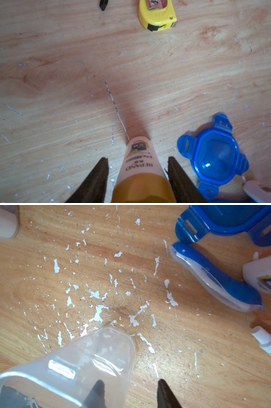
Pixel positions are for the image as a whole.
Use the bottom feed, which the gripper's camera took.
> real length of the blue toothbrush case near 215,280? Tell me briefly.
10.8 cm.
